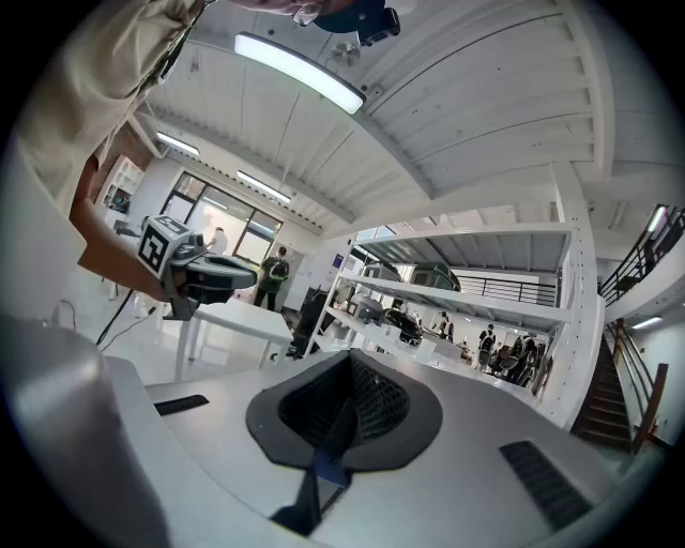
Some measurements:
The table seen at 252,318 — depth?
1.20 metres.
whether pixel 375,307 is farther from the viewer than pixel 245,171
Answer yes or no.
No.
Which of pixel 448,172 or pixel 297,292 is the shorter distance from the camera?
Pixel 448,172.
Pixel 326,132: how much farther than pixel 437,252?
0.29 metres.
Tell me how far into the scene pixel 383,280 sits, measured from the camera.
1.27 metres.
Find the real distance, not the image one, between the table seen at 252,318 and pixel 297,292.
3.42 metres.
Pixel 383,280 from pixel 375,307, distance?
0.46 metres.
